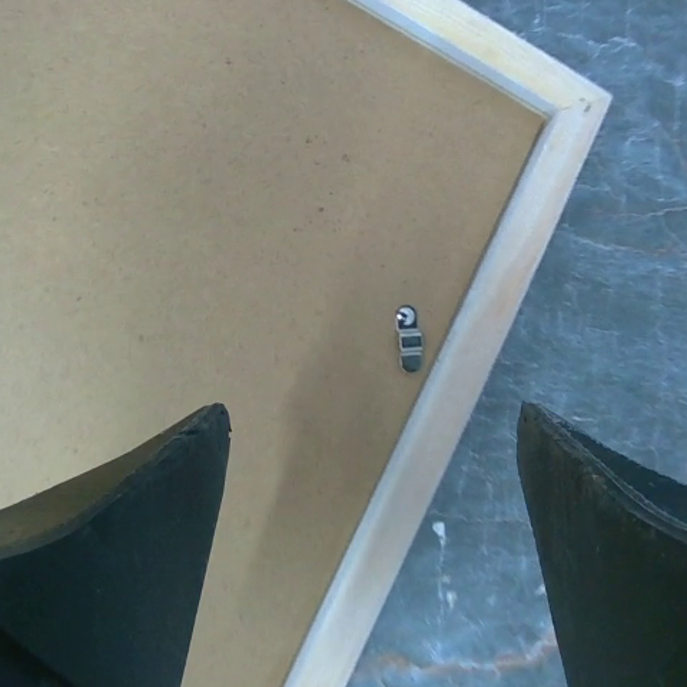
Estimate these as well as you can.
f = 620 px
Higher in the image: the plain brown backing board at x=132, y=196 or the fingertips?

the plain brown backing board at x=132, y=196

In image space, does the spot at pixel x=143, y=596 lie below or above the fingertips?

below

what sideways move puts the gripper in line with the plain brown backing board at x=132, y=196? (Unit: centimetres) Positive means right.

-7.9

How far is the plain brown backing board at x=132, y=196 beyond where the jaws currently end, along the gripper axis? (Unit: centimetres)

8.5

